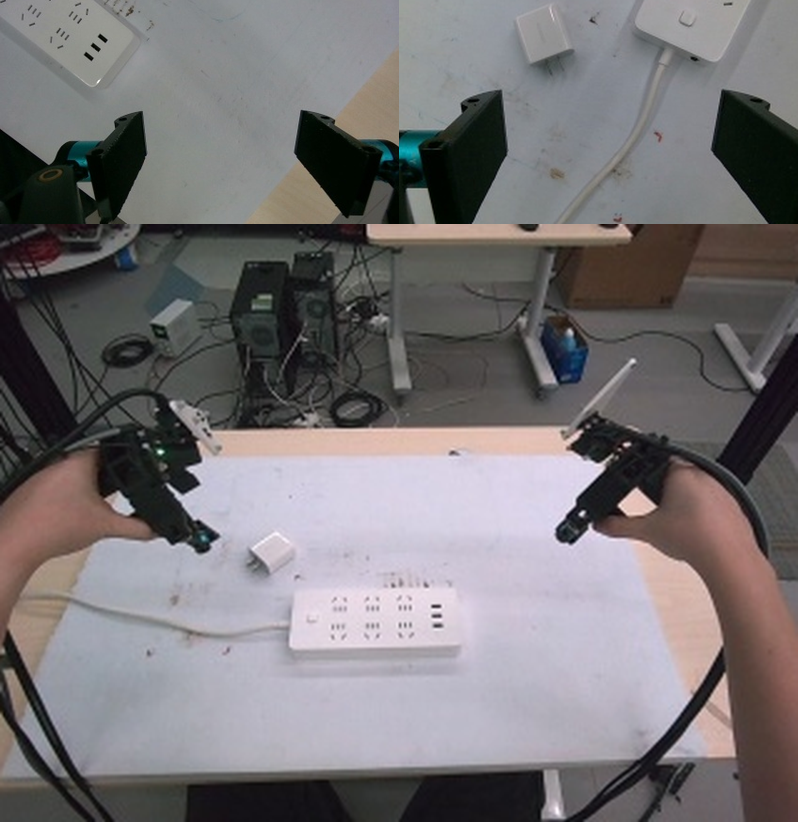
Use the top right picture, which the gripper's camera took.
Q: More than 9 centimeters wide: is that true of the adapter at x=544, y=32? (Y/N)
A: N
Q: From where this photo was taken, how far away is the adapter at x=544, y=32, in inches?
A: 10.9 inches
